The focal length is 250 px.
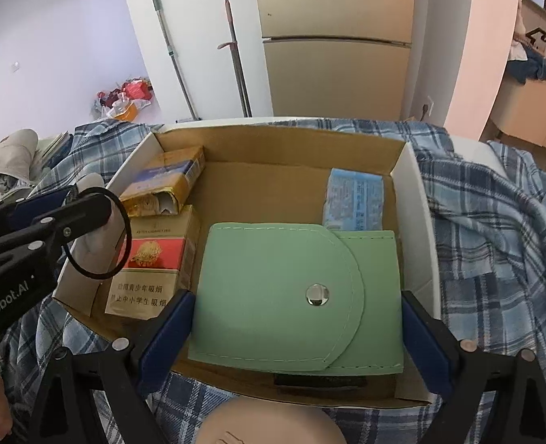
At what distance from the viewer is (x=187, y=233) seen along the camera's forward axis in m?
0.167

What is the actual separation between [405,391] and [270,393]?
0.071 metres

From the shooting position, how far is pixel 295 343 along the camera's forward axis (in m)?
0.092

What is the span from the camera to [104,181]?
0.249 meters

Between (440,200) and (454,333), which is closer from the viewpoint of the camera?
(454,333)

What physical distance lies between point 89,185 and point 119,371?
113 mm

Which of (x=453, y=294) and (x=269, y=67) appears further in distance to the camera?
(x=269, y=67)

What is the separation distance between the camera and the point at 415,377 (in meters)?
0.090

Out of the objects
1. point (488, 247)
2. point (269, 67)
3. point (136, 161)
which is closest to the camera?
point (488, 247)

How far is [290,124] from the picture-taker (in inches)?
10.57

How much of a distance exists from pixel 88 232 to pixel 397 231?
0.676ft

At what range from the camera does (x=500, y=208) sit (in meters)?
0.141

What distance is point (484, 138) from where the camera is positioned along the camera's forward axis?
1152 millimetres

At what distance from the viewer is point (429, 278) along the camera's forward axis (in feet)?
0.366

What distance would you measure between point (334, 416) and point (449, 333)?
0.084 meters

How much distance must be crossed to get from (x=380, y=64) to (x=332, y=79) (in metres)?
0.188

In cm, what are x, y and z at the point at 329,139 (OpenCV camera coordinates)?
(4.5, -6.7, 18.9)

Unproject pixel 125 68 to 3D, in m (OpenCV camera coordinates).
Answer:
(-1.858, -1.858, 2.225)

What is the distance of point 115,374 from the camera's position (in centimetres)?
5.3

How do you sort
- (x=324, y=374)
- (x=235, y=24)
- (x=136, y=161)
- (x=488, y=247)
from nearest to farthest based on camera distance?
(x=324, y=374)
(x=488, y=247)
(x=136, y=161)
(x=235, y=24)

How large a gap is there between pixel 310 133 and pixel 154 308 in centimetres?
17.0

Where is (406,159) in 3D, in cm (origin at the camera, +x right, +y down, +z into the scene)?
(10.2, -4.9, 16.7)

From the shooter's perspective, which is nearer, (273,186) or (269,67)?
(273,186)
